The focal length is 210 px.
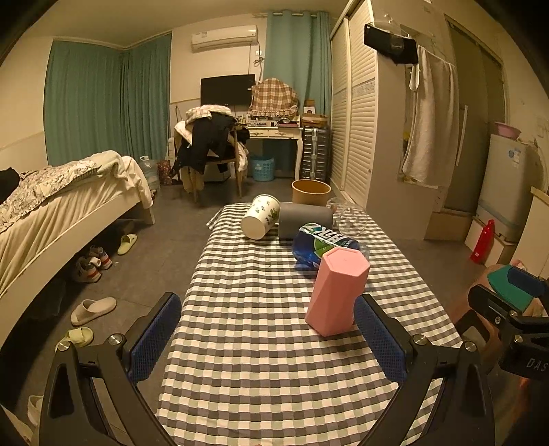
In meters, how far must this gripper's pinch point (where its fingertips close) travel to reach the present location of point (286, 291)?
0.182

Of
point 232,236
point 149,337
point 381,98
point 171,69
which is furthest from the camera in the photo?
point 171,69

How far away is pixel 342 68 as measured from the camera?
5.399 feet

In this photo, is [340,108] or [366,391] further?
[340,108]

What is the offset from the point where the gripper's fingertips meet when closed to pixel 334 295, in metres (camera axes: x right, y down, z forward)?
(0.070, 0.028, 0.075)

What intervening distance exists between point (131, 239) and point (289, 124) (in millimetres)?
1953

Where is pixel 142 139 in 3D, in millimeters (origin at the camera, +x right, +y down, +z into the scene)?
(-2016, -1559, 2748)

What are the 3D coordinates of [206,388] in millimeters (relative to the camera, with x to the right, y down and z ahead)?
(-63, 158, 170)

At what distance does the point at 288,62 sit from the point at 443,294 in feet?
9.613

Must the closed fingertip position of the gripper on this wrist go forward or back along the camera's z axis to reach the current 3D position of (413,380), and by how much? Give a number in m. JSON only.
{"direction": "back", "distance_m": 0.087}

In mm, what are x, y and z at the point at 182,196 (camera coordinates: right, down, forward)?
(-944, -433, 2191)

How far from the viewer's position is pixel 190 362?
19.5cm

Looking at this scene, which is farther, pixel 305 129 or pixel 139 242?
pixel 305 129

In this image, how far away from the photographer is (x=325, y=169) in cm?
232.3

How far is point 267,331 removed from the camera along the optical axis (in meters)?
0.242

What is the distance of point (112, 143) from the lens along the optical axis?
243.2 centimetres

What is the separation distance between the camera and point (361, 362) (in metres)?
0.194

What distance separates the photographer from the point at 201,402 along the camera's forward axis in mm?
155

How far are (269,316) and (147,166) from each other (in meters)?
2.730

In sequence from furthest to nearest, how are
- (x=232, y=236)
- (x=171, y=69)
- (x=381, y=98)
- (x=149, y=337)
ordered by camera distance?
(x=171, y=69), (x=381, y=98), (x=232, y=236), (x=149, y=337)

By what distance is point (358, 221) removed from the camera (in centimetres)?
50.5

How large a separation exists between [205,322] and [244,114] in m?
2.766

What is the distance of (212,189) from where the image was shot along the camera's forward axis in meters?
2.344

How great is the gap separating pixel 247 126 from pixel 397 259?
7.882ft

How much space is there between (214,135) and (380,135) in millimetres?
1199

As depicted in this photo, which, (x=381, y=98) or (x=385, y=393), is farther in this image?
(x=381, y=98)

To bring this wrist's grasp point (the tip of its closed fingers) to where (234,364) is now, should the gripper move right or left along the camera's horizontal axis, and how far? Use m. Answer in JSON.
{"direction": "left", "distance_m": 0.036}
